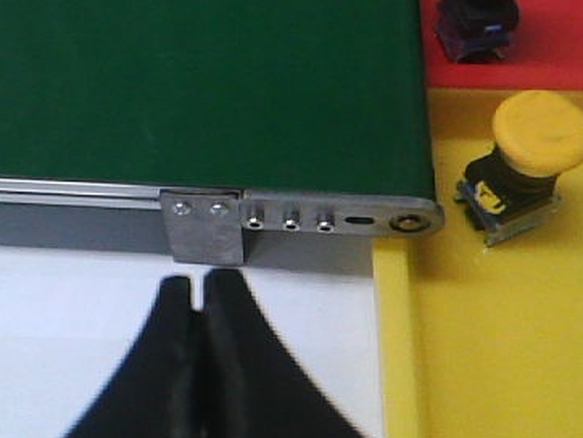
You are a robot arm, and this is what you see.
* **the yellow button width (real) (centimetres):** 3.7
